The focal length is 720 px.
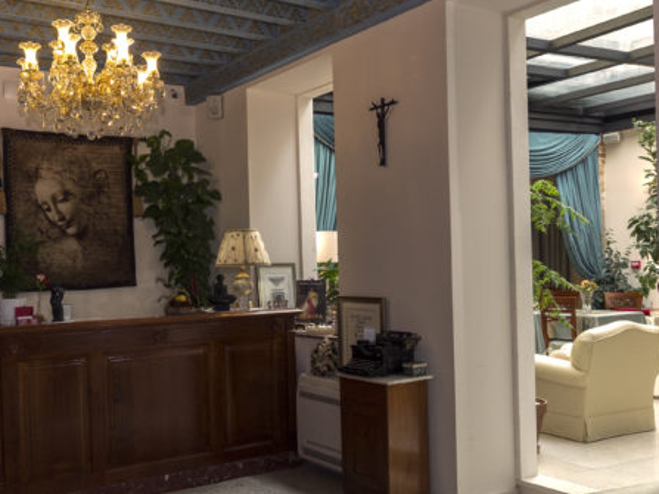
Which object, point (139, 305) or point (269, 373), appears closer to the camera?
point (269, 373)

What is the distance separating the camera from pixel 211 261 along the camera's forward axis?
255 inches

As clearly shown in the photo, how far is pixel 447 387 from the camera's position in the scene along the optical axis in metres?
4.23

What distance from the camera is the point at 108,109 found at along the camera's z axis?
13.6 ft

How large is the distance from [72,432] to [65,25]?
2415 mm

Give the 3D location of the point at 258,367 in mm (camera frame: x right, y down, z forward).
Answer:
(-517, 857, 5083)

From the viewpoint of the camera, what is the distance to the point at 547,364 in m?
5.87

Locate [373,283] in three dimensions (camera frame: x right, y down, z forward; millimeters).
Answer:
(267, 239, 4730)

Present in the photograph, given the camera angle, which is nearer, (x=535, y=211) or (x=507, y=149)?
(x=507, y=149)

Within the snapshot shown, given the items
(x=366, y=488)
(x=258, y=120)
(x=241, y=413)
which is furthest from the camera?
(x=258, y=120)

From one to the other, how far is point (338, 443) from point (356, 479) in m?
0.59

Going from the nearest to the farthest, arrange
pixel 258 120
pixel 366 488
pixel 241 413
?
pixel 366 488 → pixel 241 413 → pixel 258 120

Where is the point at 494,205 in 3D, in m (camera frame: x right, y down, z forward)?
(0.96, -0.25, 4.44)

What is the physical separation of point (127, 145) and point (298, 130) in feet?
5.05

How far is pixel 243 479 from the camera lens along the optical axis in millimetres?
4882

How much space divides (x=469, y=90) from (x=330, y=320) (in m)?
2.08

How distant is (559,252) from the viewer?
9.90 m

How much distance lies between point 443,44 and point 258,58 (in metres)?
2.00

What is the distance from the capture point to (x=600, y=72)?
23.9 ft

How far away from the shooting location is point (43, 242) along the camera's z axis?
5836mm

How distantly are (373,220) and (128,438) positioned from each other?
2.10 m

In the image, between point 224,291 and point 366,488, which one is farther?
point 224,291

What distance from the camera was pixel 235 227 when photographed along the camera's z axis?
6316 mm
